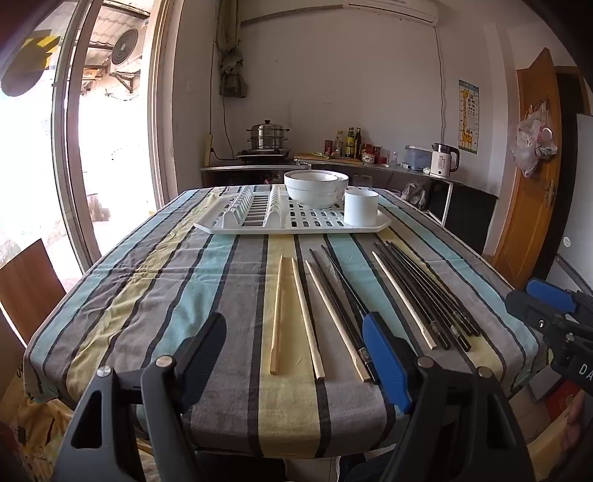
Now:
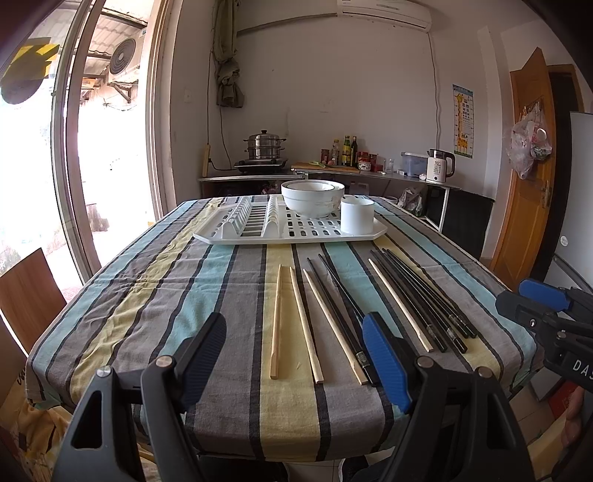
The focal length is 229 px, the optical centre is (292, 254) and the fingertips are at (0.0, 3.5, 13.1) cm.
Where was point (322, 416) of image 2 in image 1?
[323, 414]
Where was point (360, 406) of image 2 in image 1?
[361, 404]
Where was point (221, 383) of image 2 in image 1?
[218, 378]
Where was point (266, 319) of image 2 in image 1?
[267, 312]
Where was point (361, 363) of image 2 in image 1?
[363, 359]
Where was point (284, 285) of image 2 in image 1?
[285, 277]
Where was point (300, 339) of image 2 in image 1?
[301, 333]
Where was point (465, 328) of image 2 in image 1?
[469, 325]
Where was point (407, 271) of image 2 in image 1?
[411, 265]
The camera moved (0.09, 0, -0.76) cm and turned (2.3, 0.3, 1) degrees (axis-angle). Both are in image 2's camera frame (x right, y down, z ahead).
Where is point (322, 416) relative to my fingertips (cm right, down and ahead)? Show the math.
Match in image 1: (323, 414)
Lens distortion: too large to triangulate
Depth by eye ≈ 13.8 cm
Right of the camera ≈ 2.2 cm
Down from the camera ≈ 12.0 cm
Offset = (right, down, depth) − fingertips = (2.2, 12.0, 13.8) − (0.0, 3.5, 13.1) = (2.2, 8.5, 0.7) cm
Would closing now pinch that exact spot? no
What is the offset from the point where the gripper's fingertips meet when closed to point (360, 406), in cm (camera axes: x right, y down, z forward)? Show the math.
Match in image 1: (361, 404)
Lens distortion: too large to triangulate
Depth by eye ≈ 14.3 cm
Right of the camera ≈ 5.3 cm
Down from the camera ≈ 11.7 cm
Offset = (right, down, depth) − fingertips = (5.3, 11.7, 14.3) − (0.0, 3.5, 13.1) = (5.3, 8.2, 1.2) cm
Would closing now pinch that exact spot? no
